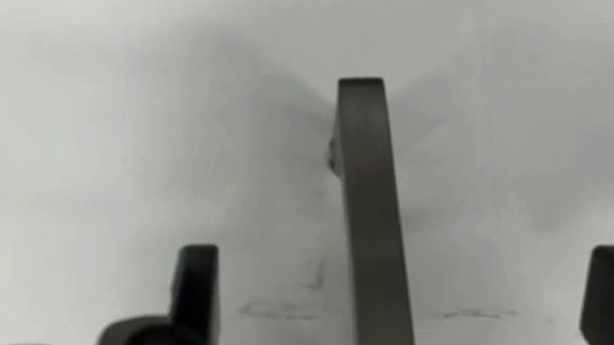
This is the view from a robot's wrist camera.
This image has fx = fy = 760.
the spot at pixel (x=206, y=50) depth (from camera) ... 22cm
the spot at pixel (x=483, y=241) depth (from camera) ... 20cm
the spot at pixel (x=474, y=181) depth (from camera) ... 21cm
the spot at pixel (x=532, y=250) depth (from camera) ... 20cm
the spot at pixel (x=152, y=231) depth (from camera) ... 20cm
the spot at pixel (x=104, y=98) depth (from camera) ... 22cm
